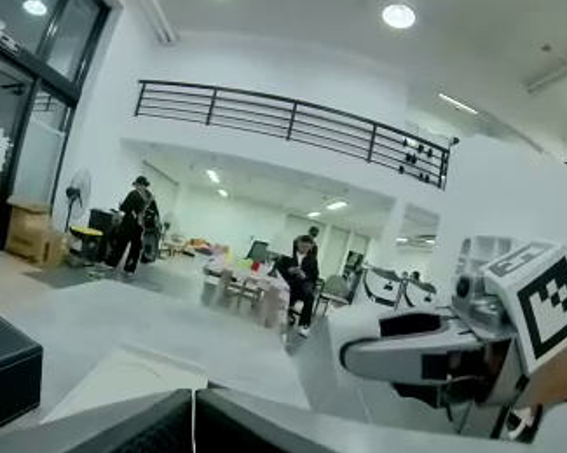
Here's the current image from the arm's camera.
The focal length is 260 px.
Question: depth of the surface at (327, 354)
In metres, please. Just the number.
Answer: 2.78

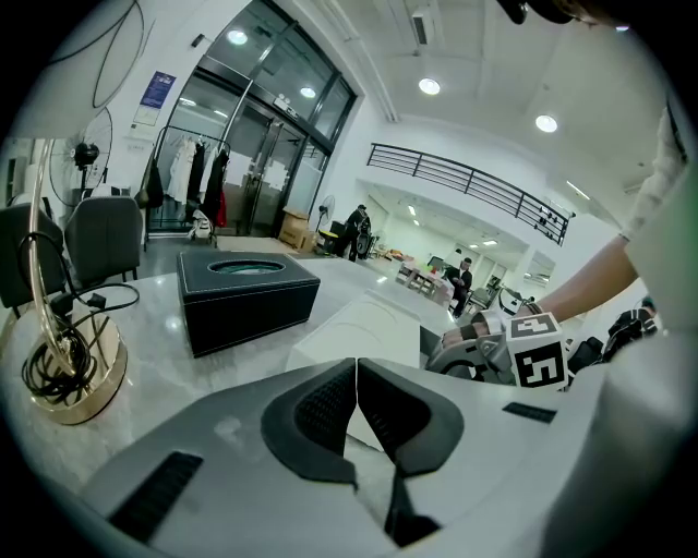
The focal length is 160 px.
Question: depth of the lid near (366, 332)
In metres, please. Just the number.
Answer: 0.22

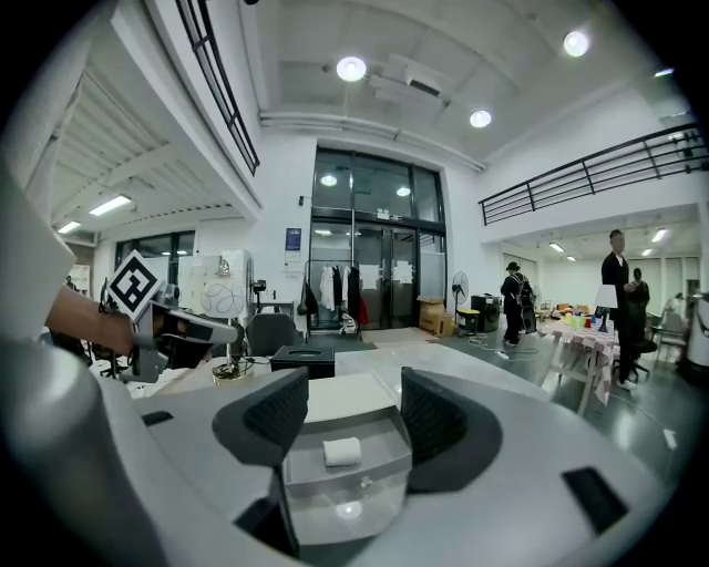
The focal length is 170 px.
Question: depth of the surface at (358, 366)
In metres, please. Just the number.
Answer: 0.64

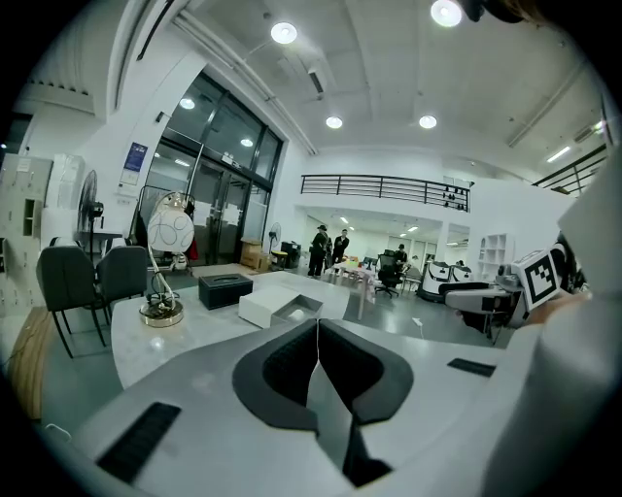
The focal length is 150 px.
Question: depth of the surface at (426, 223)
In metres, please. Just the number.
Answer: 4.24

